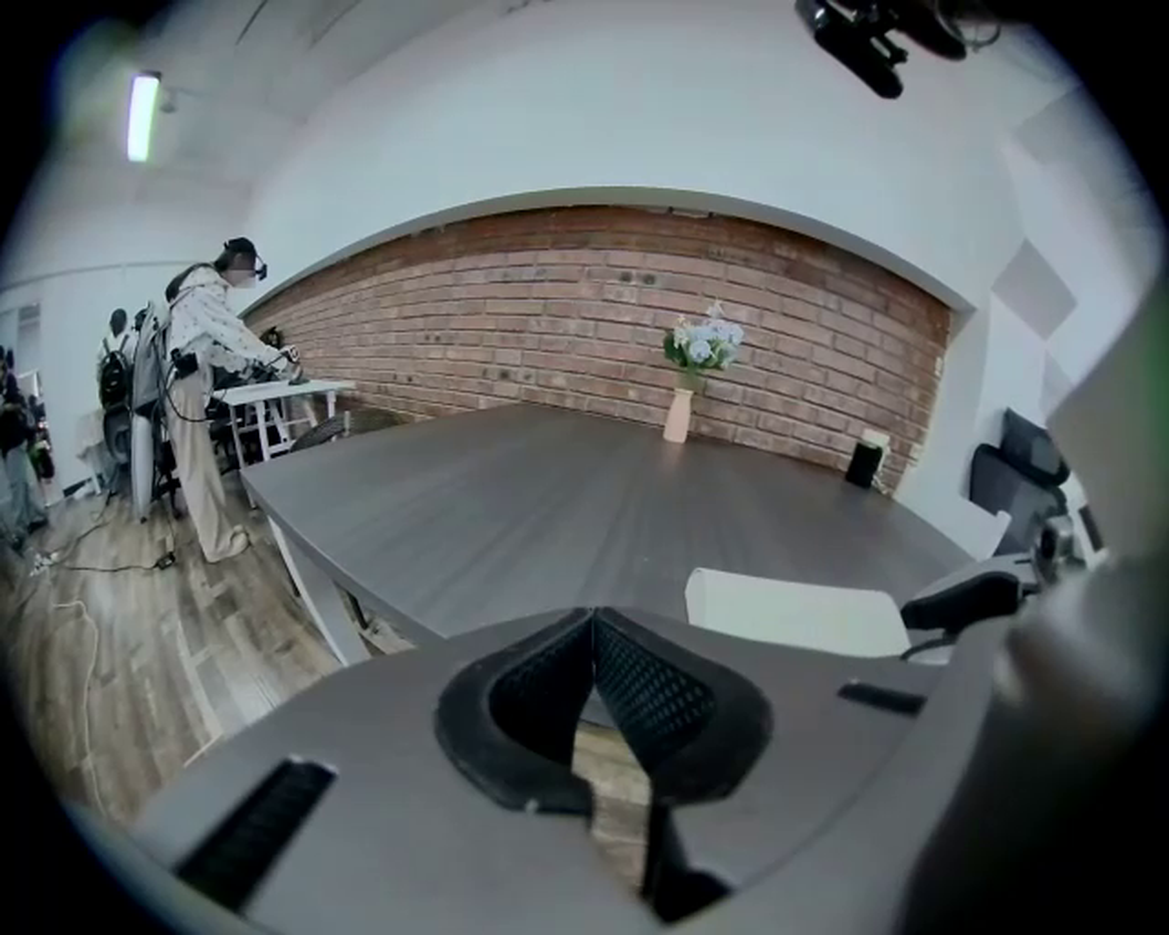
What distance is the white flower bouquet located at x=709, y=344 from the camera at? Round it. ~0.52 meters
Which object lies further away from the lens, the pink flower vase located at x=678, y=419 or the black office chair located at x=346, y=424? the black office chair
